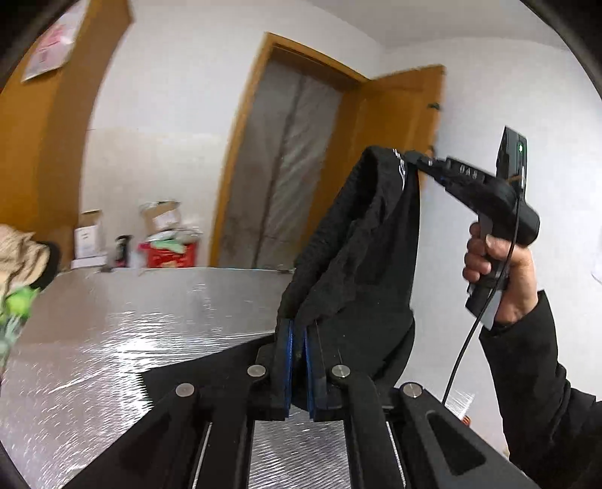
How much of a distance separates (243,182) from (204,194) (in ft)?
1.359

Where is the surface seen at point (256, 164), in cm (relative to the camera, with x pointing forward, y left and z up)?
(162.8, 33.0, 74.4)

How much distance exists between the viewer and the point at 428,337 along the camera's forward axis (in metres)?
1.076

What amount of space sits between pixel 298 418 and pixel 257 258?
172.2 cm

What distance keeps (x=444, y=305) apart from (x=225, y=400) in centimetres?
122.6

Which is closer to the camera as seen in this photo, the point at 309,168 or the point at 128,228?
the point at 128,228

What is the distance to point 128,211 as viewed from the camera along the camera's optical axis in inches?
44.03

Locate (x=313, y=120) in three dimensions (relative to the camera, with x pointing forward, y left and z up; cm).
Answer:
(164.8, -11.1, 117.3)

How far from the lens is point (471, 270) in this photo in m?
0.206

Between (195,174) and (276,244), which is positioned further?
(276,244)

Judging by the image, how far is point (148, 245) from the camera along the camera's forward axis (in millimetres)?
1081

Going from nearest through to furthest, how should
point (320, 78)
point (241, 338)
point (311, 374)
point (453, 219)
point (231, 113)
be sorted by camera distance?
point (311, 374) → point (241, 338) → point (453, 219) → point (231, 113) → point (320, 78)

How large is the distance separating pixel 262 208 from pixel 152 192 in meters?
0.889

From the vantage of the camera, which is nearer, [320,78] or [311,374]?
[311,374]

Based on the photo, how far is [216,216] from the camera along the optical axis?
1.406 meters

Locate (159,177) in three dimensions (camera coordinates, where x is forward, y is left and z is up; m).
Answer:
(1.138, 0.844, 0.510)

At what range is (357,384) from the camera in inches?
2.72

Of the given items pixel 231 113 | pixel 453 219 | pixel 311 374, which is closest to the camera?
pixel 311 374

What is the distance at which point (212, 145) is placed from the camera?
3.943 ft

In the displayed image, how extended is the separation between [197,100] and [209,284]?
115.2cm

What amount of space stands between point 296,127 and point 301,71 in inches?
20.37

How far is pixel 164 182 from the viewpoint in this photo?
1167 mm

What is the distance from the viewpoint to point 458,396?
416 millimetres
